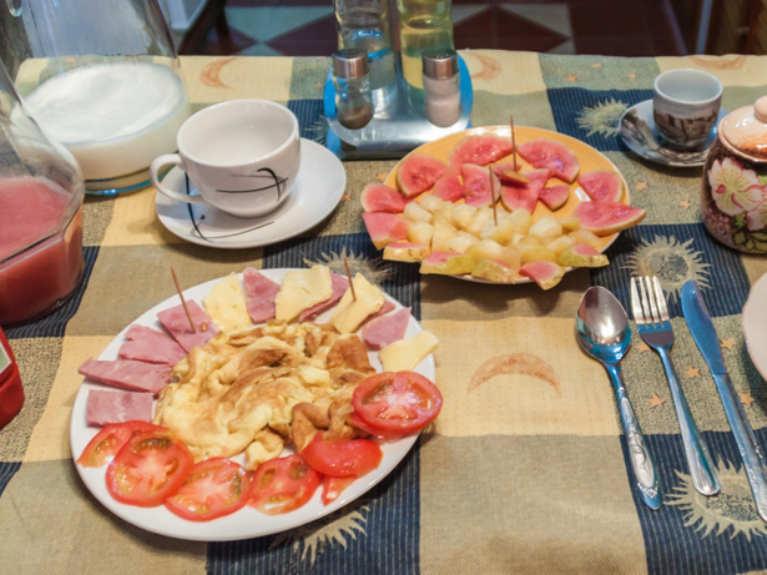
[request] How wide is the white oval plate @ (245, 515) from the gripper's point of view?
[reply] Approx. 20 cm
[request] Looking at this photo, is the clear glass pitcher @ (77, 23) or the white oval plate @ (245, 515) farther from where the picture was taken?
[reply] The clear glass pitcher
